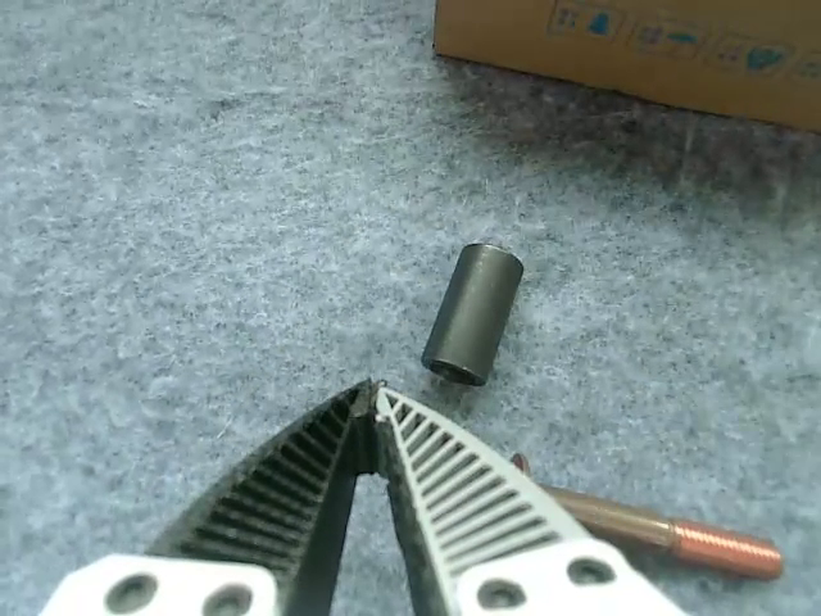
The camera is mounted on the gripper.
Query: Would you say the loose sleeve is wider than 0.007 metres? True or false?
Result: True.
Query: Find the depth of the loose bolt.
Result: 0.14 metres.
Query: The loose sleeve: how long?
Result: 0.04 metres.
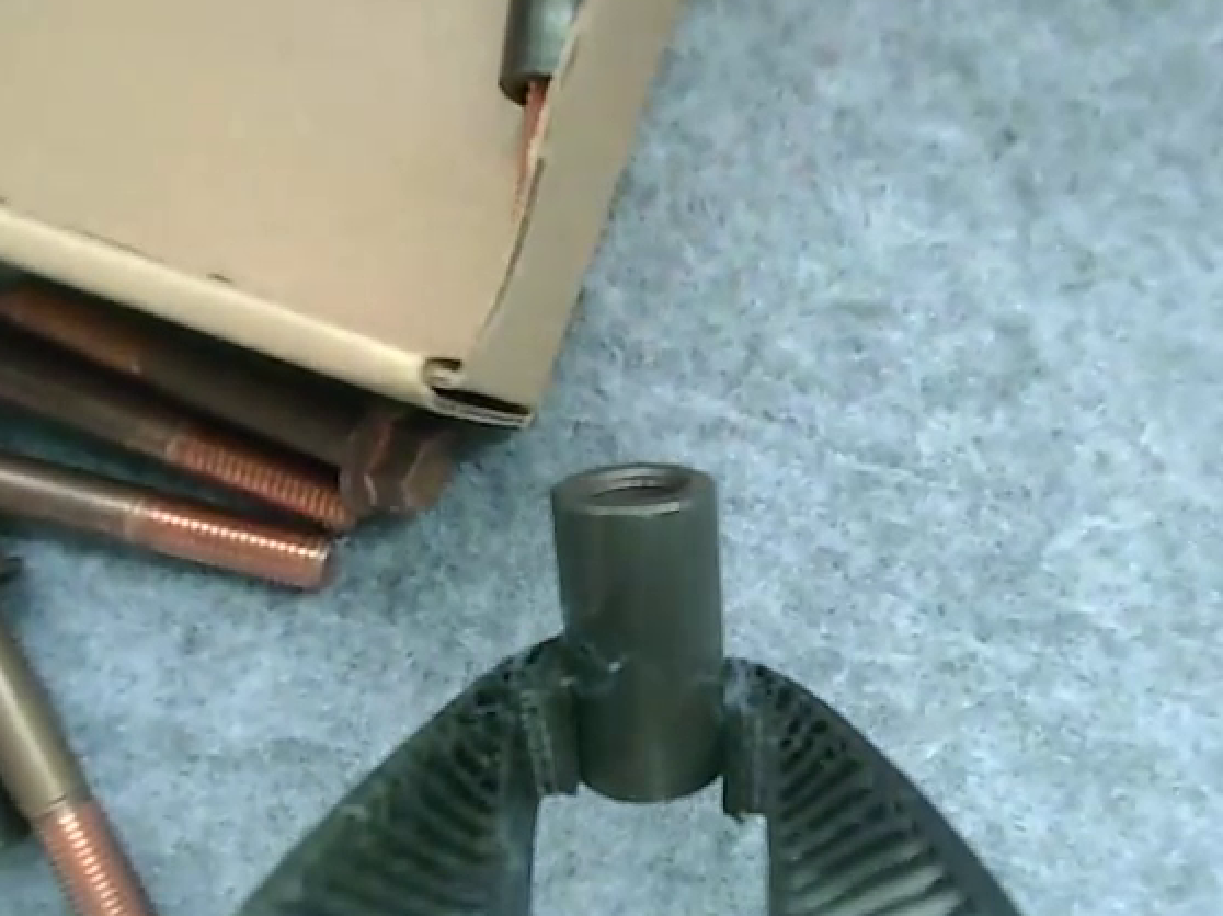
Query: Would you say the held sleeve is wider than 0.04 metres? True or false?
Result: False.
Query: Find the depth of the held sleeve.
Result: 0.10 metres.
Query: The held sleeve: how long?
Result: 0.04 metres.
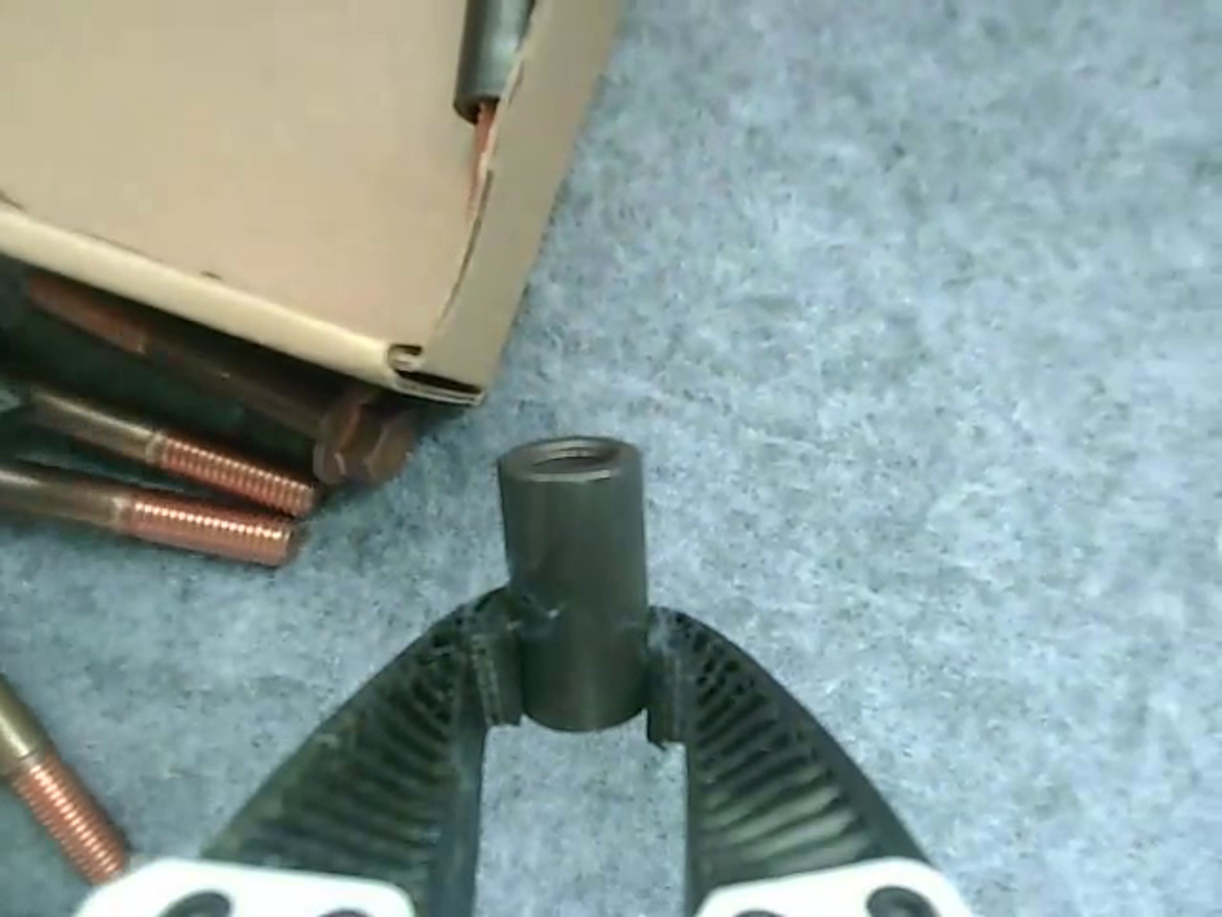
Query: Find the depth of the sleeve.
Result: 0.11 metres.
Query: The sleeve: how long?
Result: 0.04 metres.
